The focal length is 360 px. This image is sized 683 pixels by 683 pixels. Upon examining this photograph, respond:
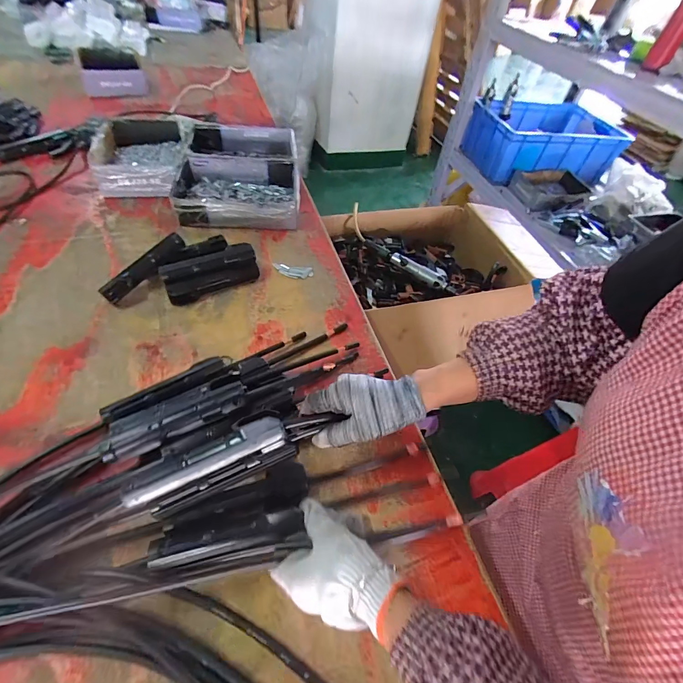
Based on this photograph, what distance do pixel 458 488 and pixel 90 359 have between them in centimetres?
118.4

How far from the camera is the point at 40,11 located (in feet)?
5.65

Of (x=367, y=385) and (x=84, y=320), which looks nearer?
(x=367, y=385)

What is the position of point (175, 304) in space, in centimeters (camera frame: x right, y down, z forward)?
(-27.7, -6.2, 59.4)

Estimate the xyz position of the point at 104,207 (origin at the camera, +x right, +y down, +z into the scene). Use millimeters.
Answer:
(-503, -284, 754)

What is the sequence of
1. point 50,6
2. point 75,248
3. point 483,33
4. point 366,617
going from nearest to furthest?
1. point 366,617
2. point 75,248
3. point 483,33
4. point 50,6

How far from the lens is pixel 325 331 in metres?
0.59

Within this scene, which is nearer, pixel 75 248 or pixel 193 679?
pixel 193 679

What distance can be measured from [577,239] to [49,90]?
6.022 ft

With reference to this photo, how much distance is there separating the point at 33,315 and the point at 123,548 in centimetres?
40.3

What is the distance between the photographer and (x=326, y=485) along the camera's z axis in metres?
0.43

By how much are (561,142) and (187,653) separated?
1807 mm

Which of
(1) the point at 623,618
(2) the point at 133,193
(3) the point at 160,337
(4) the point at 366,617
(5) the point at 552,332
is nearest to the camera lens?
(1) the point at 623,618

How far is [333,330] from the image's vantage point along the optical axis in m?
0.59

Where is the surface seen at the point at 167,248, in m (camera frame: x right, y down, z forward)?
(-0.300, -0.160, 0.615)

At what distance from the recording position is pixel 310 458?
1.484 feet

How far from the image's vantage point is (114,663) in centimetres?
31.6

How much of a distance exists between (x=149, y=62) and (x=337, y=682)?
6.613ft

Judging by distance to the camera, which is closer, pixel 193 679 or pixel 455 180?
pixel 193 679

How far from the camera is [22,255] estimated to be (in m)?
0.64

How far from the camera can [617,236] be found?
4.069 ft

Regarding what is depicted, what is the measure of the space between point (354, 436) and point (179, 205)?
0.60 metres

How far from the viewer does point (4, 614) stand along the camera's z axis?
30.1 cm
